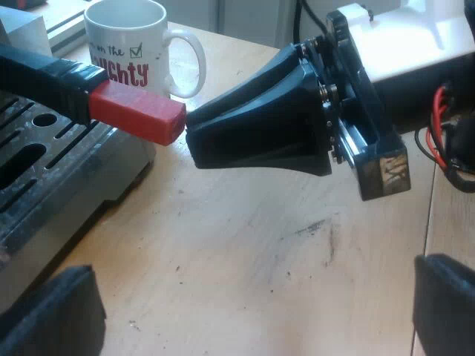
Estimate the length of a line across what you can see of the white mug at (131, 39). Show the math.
Physical size: about 12.2 cm
Opposite edges: (85, 25), (205, 63)
Size in pixels = sqrt((205 - 85)^2 + (63 - 25)^2) = 126 px
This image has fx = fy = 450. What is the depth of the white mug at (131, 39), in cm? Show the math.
Depth = focal length * physical size / size in pixels = 450 * 12.2 / 126 = 43.6 cm
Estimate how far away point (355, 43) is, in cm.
21.4
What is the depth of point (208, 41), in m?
0.634
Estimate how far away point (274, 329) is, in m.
0.312
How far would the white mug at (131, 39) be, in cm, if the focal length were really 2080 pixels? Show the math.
Depth = focal length * physical size / size in pixels = 2080 * 12.2 / 126 = 201.4 cm
